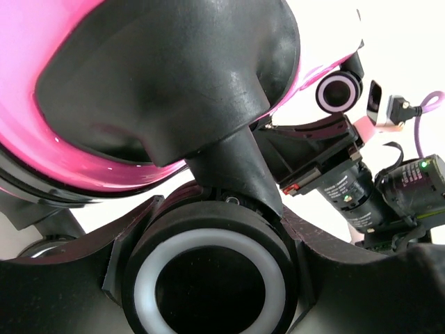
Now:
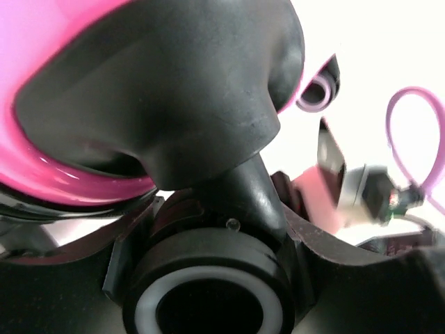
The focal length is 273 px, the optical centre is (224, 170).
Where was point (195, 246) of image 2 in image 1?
moved
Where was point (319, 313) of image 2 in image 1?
on the gripper
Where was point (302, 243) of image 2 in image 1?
on the gripper
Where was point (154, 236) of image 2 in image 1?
on the gripper
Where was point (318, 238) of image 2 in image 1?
on the gripper
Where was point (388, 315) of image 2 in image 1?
on the gripper
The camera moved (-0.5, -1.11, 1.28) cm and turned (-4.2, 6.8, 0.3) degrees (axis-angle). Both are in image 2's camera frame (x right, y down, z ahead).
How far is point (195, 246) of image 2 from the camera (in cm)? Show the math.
Match in image 1: it moved, so can't triangulate
Depth ≈ 7.5 cm
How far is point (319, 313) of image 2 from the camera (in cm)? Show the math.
Match in image 1: it moves with the camera, so can't triangulate
Depth ≈ 6.6 cm
